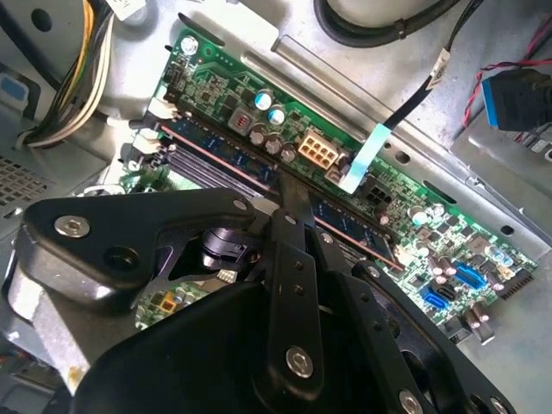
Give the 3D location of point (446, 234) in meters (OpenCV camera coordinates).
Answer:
(0.102, 0.017, 0.202)

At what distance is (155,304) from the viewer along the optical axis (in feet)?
0.79

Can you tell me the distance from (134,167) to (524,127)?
18.8 centimetres

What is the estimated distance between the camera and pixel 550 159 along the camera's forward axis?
0.410 feet

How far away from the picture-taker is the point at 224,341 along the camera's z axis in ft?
0.23

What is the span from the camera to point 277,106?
171 millimetres

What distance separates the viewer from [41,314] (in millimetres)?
67

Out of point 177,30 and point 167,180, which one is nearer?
point 177,30

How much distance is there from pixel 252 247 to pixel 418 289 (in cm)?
15.5

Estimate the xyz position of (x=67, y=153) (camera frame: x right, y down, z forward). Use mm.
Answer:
(-117, -29, 190)

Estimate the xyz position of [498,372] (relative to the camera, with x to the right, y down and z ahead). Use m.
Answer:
(0.133, 0.099, 0.201)

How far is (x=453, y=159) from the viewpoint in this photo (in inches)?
7.62

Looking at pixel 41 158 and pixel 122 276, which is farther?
pixel 41 158

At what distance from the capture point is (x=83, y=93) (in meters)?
0.18

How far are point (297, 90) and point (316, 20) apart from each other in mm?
34

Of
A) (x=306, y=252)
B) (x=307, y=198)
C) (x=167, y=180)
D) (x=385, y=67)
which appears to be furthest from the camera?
(x=167, y=180)

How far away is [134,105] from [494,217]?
220mm

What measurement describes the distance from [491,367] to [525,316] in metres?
0.04

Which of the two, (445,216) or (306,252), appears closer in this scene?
(306,252)

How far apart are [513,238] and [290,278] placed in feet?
0.62

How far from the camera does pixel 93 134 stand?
196mm

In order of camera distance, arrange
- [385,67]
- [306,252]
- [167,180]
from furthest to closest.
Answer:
[167,180] → [385,67] → [306,252]

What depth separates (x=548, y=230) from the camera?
0.378 ft
